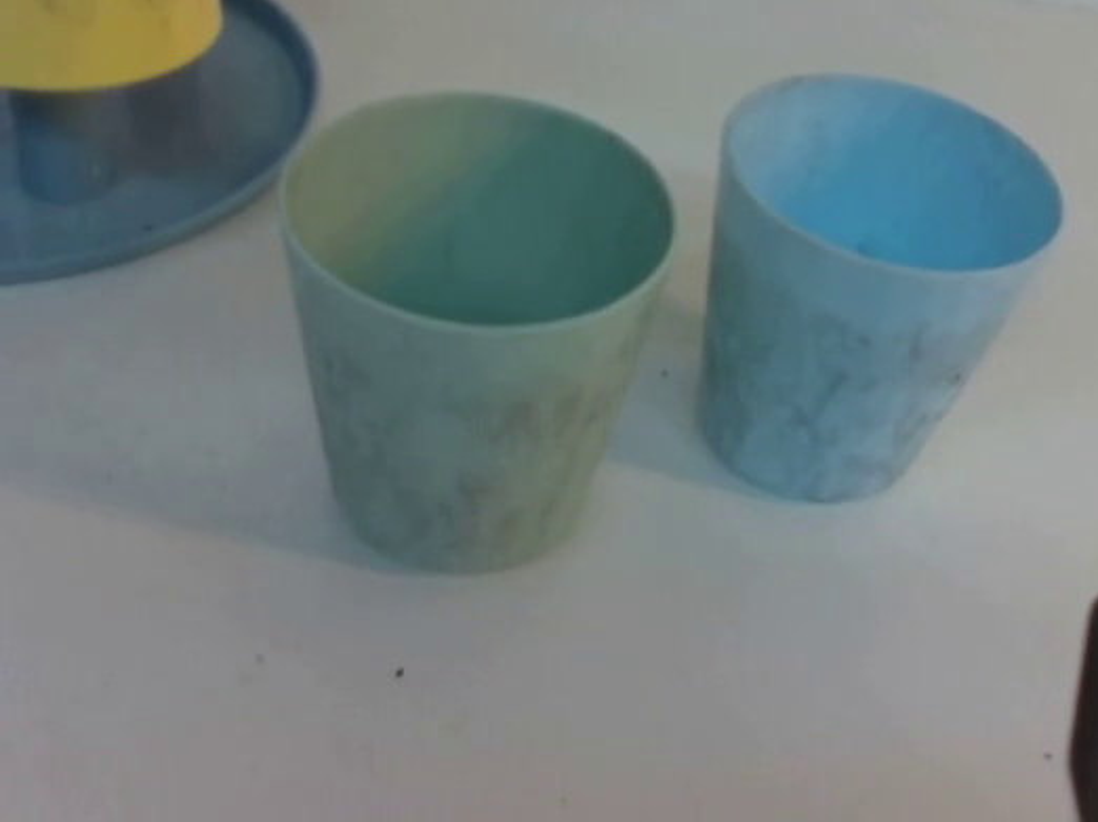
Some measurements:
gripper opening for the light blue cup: 0.070 m
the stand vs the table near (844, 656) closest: The table
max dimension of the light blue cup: 0.106 m
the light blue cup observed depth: 0.274 m
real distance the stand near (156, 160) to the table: 0.246 m
